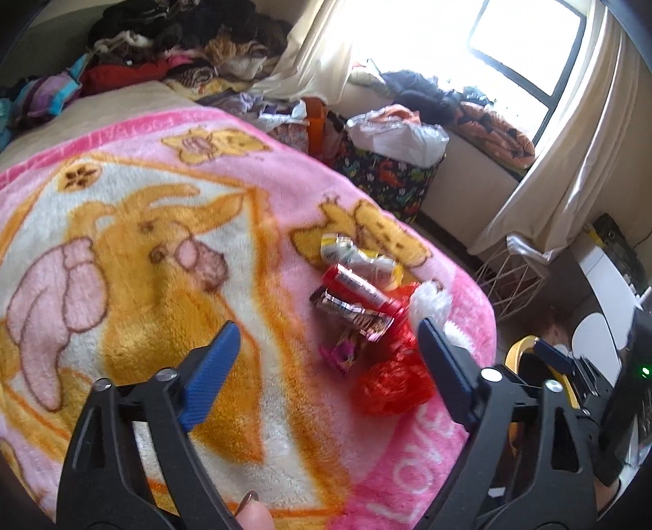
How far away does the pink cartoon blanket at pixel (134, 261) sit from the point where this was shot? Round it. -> I'd estimate 20 cm.
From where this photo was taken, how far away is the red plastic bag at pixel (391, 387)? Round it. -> Close to 17 cm.
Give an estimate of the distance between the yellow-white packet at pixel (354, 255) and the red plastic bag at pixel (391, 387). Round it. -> ~15 cm
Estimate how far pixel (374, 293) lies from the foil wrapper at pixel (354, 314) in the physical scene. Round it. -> About 3 cm apart.
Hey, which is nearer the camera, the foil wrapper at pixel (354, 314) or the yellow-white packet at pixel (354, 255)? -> The foil wrapper, I think.
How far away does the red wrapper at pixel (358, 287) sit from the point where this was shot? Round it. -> The camera is 24 cm from the red wrapper at pixel (358, 287).
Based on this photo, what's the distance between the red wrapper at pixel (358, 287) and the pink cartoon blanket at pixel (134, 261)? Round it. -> The distance is about 23 cm.
